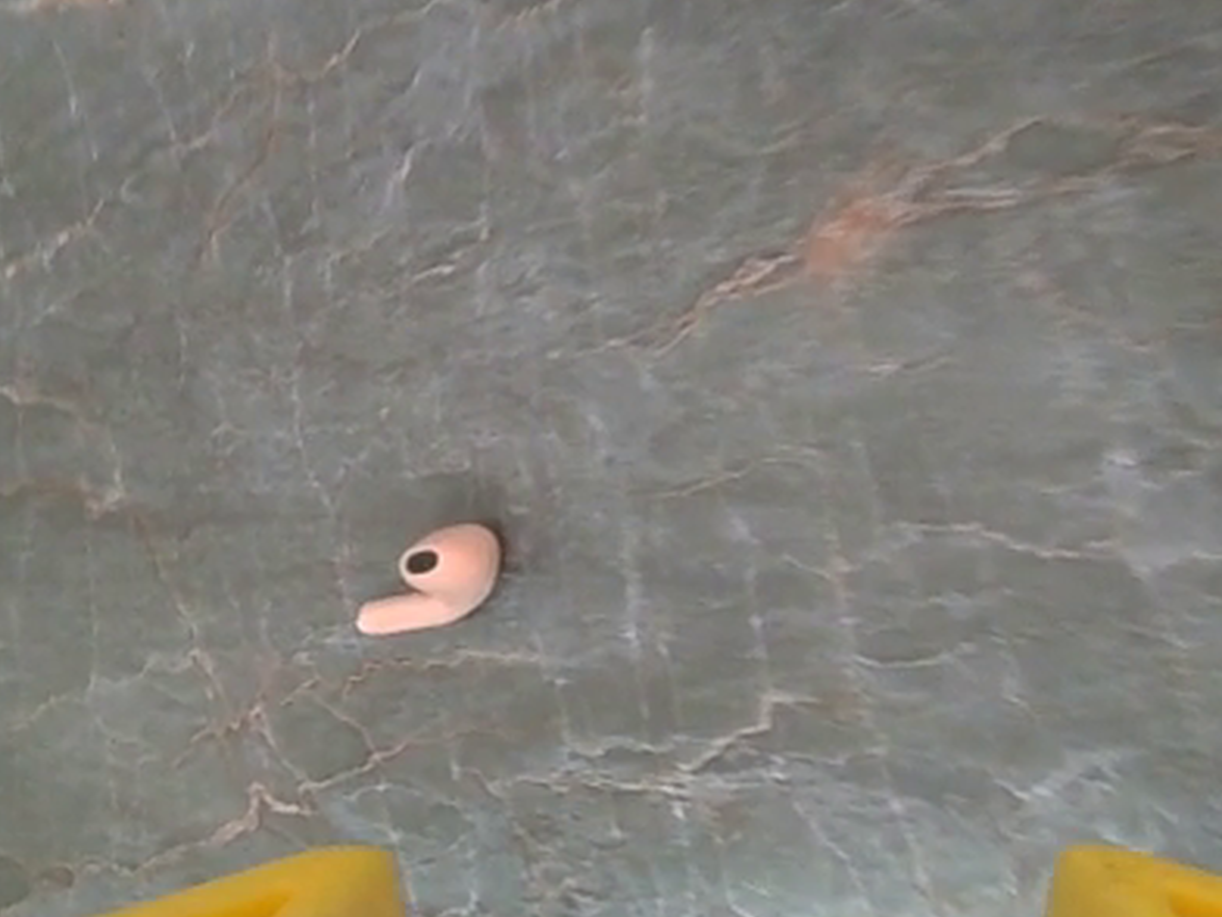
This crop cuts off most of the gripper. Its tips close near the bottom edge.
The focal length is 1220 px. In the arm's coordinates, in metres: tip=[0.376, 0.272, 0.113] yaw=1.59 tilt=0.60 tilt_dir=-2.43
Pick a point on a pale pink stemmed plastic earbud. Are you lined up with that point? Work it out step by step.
Pale pink stemmed plastic earbud: at (450, 562)
Going straight down, the gripper lands at: (975, 683)
Offset right in the image ≈ -0.081 m
Offset up in the image ≈ 0.017 m
Image right, in the arm's axes = (cos(yaw), sin(yaw)) = (cos(1.59), sin(1.59)) = (-0.019, 1.000)
Image up, in the arm's axes = (-sin(yaw), cos(yaw)) = (-1.000, -0.019)
Move = offset right · image right + offset up · image up = -0.081 · (-0.019, 1.000) + 0.017 · (-1.000, -0.019) = (-0.015, -0.081) m
Goal = tip + move = (0.376, 0.272) + (-0.015, -0.081) = (0.361, 0.191) m
Distance to move = √((-0.015)² + (-0.081)²) = 0.082 m
Lined up (within 0.02 m)? 0.082 ≥ 0.02, so no
